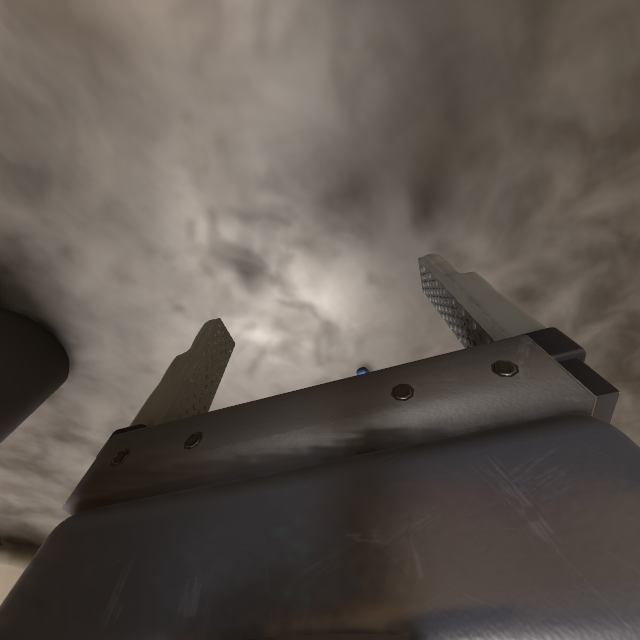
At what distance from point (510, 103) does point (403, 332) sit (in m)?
0.14

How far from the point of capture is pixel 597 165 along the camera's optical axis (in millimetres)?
156

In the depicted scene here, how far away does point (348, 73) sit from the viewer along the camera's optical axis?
135mm

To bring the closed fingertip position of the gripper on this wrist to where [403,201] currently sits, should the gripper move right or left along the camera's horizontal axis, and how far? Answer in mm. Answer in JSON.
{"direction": "right", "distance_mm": 50}

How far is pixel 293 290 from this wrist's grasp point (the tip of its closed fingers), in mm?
44

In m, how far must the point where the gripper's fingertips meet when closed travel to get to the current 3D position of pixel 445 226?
0.09

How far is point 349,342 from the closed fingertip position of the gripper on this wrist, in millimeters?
71

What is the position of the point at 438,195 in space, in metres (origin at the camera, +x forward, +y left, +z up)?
(0.164, -0.069, 0.072)

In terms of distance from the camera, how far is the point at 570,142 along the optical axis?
0.494 ft

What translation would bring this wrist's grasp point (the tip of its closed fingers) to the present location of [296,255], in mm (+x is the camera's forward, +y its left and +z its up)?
(25, 15, 33)

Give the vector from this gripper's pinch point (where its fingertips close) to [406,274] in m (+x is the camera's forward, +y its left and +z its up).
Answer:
(0.033, -0.059, 0.022)

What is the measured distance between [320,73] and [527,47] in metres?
0.10

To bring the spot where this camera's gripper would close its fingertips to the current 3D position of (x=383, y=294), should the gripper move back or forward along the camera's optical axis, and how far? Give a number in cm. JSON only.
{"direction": "forward", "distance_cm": 4.1}

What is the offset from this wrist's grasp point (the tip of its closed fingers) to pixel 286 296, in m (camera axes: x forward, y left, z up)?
(0.041, 0.023, 0.008)

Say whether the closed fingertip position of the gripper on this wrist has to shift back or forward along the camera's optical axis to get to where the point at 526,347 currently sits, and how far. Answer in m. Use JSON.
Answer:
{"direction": "back", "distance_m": 0.096}

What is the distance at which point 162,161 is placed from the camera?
0.15 meters

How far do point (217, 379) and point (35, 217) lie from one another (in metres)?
0.15

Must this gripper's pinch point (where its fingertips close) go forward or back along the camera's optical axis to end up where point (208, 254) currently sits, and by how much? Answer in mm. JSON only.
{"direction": "forward", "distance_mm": 24}

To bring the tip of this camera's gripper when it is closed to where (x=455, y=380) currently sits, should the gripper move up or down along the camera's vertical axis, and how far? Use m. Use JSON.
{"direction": "down", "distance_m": 0.021}

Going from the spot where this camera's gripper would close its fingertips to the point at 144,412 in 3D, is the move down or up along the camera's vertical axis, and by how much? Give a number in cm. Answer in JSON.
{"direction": "down", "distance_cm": 4.3}
